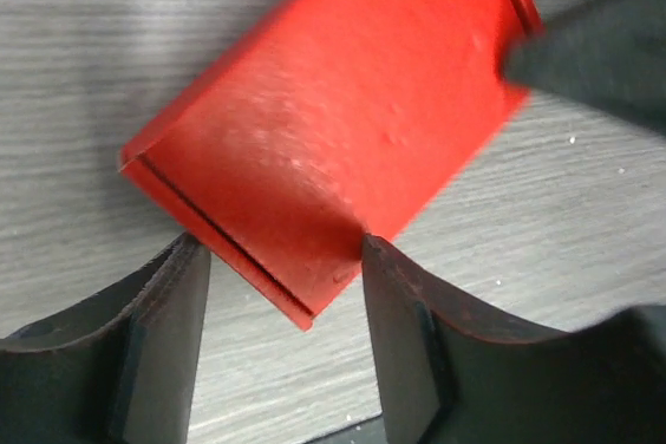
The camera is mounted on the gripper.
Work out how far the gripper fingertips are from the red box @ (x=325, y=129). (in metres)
roughly 0.040m
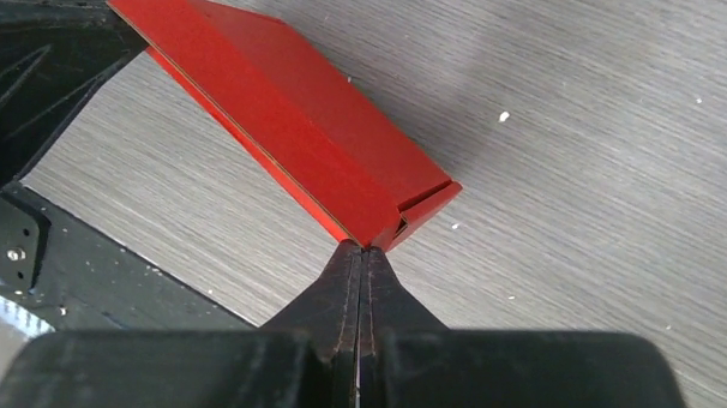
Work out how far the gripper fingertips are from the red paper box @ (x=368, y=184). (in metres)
roughly 0.023m
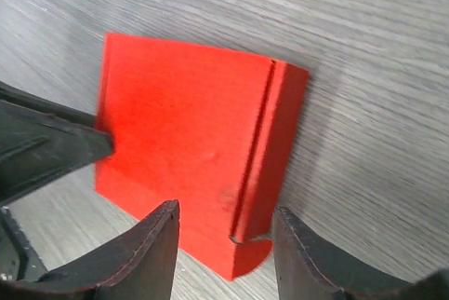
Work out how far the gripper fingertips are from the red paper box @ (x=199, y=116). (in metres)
roughly 0.050m
